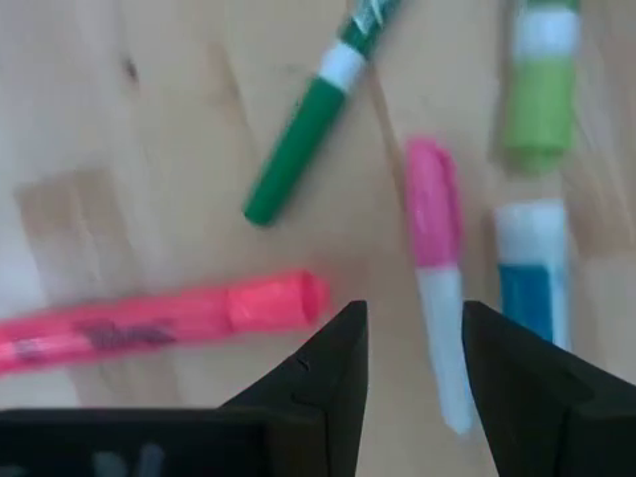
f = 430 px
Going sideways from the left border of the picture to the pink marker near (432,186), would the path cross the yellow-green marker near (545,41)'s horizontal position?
no
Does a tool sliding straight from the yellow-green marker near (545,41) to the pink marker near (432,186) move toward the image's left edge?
yes
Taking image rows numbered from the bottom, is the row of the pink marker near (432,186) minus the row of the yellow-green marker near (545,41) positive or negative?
negative
